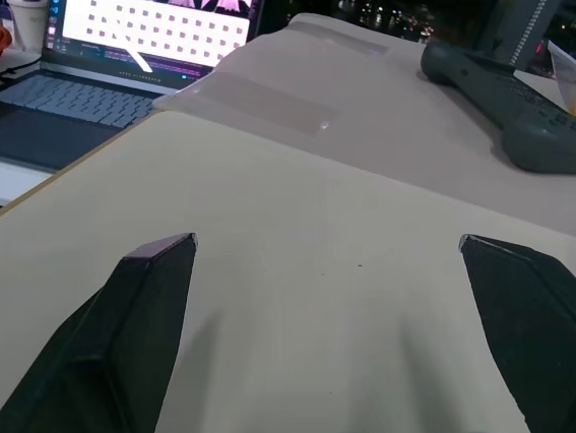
What's the depth of the point at (222, 416) in this frame? A rough figure will do. Spell it out. eleven centimetres
Camera-to-point at (540, 125) range? A rough figure will do. Spell it out. twenty-seven centimetres
Now find how far the point at (247, 151) is from the point at (525, 58). A rough figure will do. Spell it out. sixty-nine centimetres
Along the viewing direction, how far away is the point at (247, 151)? A rough figure will do. Spell it out. twenty-four centimetres
distance from camera to the point at (253, 60)? A rough figure will do. Spell it out. thirty-seven centimetres
Which is further off, the point at (525, 58) or the point at (471, 224)? the point at (525, 58)
Quick one: depth of the point at (353, 165)? A rough figure will do. Spell it out. twenty-four centimetres
